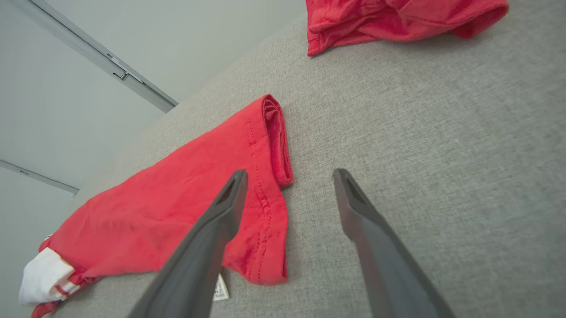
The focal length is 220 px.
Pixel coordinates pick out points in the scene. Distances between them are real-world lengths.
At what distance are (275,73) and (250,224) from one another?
151mm

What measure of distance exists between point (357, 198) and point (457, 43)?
0.115 m

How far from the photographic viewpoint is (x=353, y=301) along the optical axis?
9.9 centimetres

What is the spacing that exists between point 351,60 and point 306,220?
0.123 meters

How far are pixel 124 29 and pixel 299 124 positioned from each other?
2.251 ft

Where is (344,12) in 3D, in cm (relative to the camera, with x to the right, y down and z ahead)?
(4.5, -10.7, 15.7)

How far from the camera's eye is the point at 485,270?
0.258 feet

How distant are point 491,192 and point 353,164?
60 millimetres

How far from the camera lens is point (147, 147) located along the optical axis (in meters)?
0.339

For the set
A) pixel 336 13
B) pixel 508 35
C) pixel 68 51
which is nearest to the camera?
pixel 508 35

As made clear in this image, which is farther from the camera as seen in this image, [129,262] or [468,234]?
[129,262]

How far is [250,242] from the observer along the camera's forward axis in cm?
12.8

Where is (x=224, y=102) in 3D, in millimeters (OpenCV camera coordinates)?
(-68, -65, 253)

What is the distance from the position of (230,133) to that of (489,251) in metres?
0.158

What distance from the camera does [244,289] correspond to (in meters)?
0.131

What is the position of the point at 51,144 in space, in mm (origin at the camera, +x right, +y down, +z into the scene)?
(-953, -58, 849)

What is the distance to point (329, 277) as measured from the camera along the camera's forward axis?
0.108m

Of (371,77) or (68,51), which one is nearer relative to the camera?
(371,77)

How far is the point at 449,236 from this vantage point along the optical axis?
0.089m

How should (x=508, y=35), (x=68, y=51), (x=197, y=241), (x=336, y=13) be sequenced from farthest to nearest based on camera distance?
(x=68, y=51)
(x=336, y=13)
(x=508, y=35)
(x=197, y=241)

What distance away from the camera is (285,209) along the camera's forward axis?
134mm

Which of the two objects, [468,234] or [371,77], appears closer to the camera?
[468,234]

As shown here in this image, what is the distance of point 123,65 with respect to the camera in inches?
25.64
